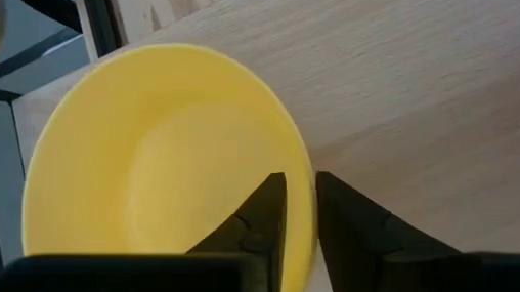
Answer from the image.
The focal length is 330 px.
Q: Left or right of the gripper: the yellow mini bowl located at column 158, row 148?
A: left
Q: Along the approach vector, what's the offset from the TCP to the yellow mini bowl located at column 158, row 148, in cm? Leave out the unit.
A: 4.2
